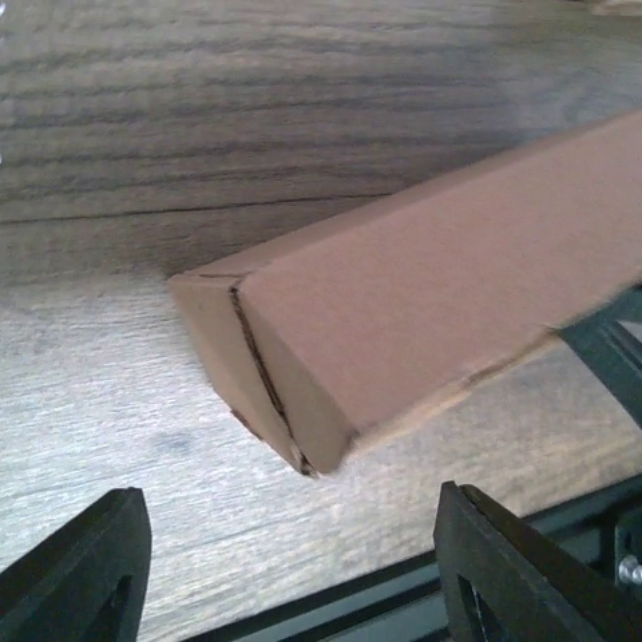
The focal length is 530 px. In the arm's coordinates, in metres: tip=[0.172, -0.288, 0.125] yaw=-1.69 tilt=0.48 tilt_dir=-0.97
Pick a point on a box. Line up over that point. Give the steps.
Box: at (357, 324)
Spot straight below the gripper: (182, 378)
Error right in the image ≈ 0.014 m
Error up in the image ≈ 0.034 m
Image right, in the arm's axes = (cos(yaw), sin(yaw)) = (cos(-1.69), sin(-1.69)) = (-0.119, -0.993)
Image up, in the arm's axes = (-sin(yaw), cos(yaw)) = (0.993, -0.119)
Move = error right × image right + error up × image up = 0.014 × (-0.119, -0.993) + 0.034 × (0.993, -0.119) = (0.032, -0.018) m
Target = tip + move = (0.172, -0.288) + (0.032, -0.018) = (0.204, -0.306) m
Length of the move = √(0.032² + (-0.018)²) = 0.037 m
Lined up already (within 0.02 m)? 0.037 ≥ 0.02, so no
